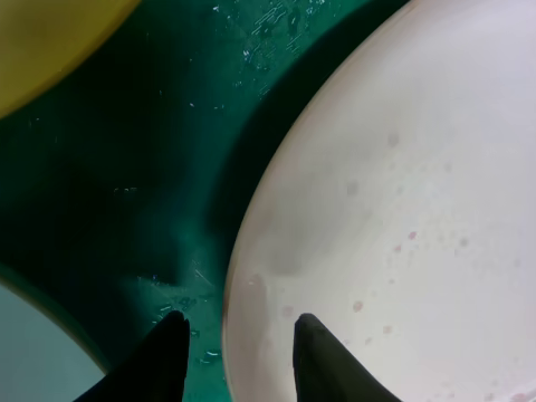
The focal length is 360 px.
From the middle of the image, which direction, left or right, should a sideways sweep go so that it meets the white plate at (419, 223) on its way to the border?

right

Suppose a camera move to centre the turquoise tray at (151, 168) is too small. Which side of centre will the turquoise tray at (151, 168) still be on, right or left?

left

